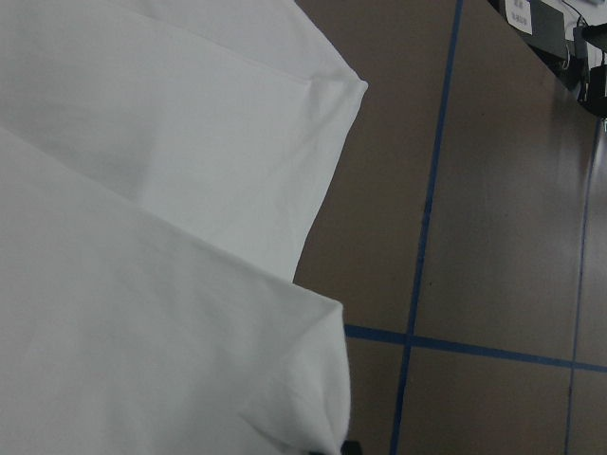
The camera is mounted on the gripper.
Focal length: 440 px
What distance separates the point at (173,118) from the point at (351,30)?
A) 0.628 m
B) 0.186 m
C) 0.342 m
B) 0.186 m
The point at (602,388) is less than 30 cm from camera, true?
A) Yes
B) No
B) No
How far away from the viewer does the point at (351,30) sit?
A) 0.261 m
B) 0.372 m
B) 0.372 m
